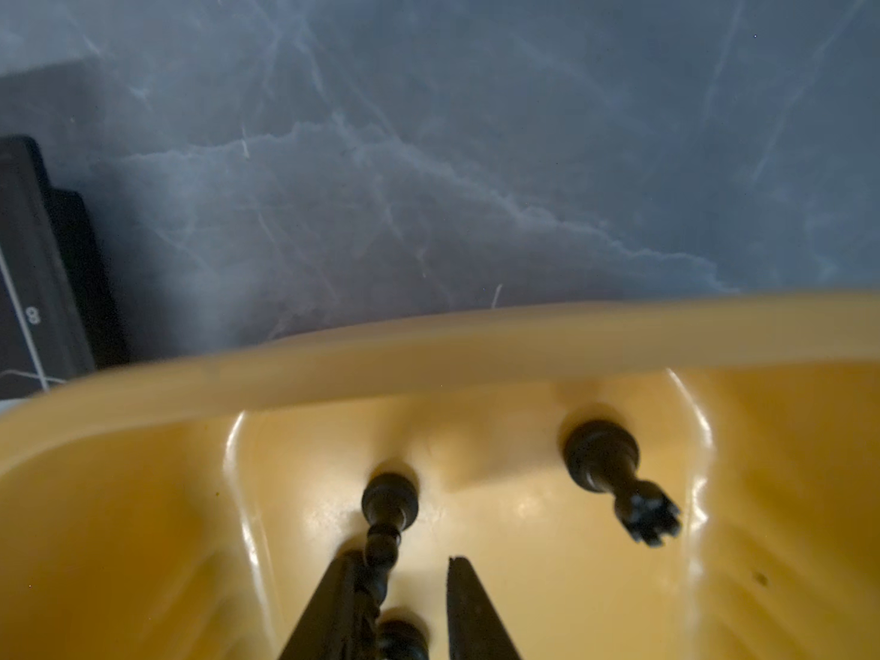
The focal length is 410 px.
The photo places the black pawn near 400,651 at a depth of 4.7 inches.
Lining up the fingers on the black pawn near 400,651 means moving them 0.1 inches right and 1.6 inches down.
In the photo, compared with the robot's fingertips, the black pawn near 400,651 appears lower.
